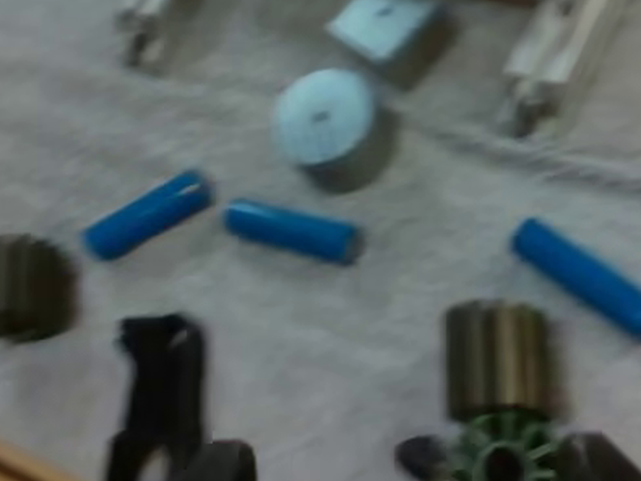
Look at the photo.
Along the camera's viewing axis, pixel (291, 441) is 41.7 cm out.
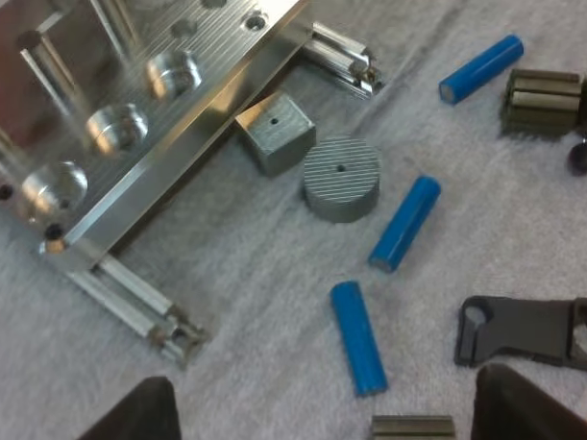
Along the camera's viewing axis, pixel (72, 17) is 41.7 cm out.
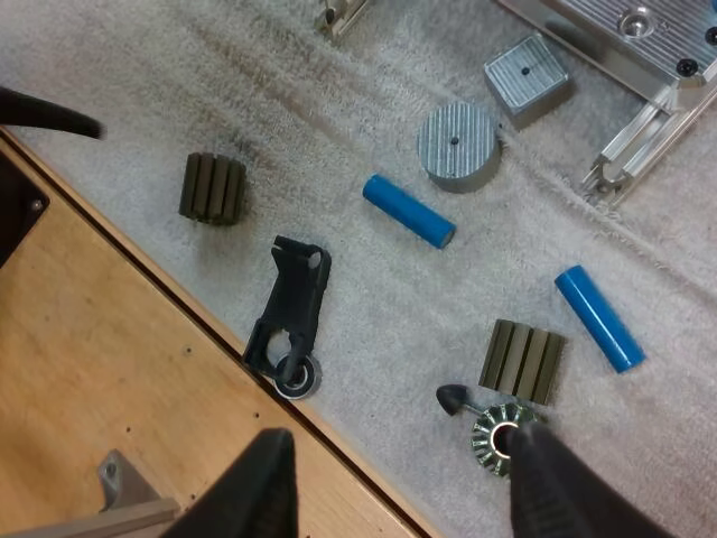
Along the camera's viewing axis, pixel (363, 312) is 44.8 cm out.
